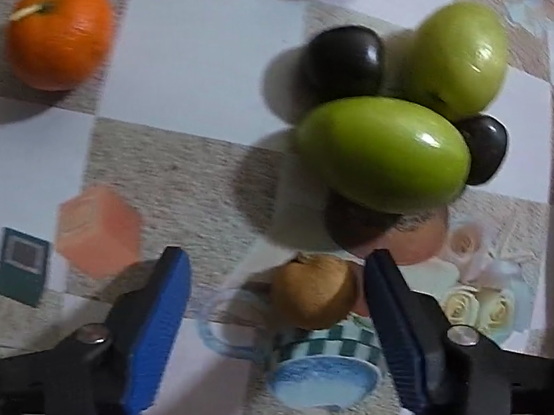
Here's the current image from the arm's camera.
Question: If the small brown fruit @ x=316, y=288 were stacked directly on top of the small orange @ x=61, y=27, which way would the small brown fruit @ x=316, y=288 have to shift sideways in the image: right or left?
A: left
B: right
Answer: A

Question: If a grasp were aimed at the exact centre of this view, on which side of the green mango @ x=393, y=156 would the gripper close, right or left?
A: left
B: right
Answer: A

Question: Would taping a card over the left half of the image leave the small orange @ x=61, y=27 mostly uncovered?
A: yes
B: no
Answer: B

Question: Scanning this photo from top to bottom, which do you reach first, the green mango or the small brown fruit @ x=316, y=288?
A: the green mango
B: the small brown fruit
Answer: A

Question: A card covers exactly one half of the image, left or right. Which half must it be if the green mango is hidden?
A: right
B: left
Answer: A

